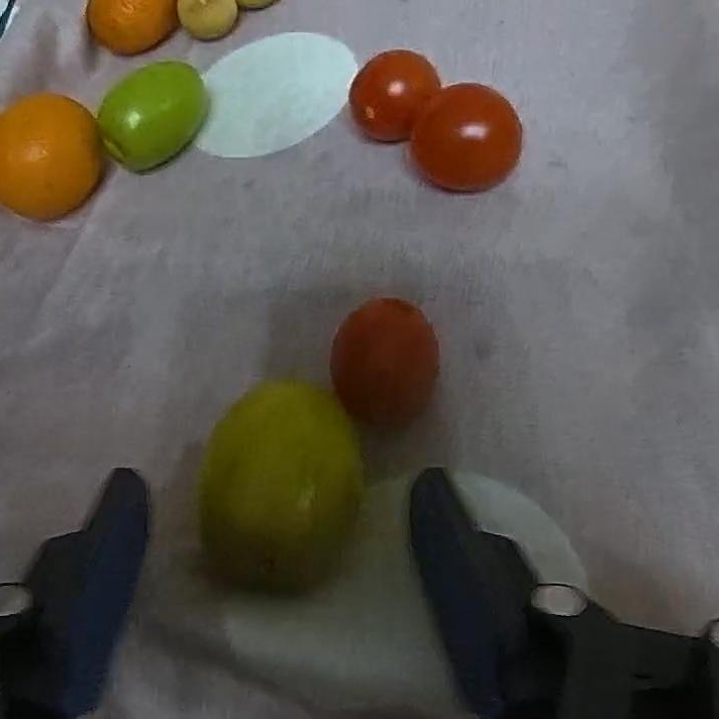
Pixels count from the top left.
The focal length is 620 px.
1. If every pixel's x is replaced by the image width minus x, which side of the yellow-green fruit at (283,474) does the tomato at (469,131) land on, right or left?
Left
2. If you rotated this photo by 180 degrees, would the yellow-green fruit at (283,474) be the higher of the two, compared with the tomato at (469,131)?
Yes
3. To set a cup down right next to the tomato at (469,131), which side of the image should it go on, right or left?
Right
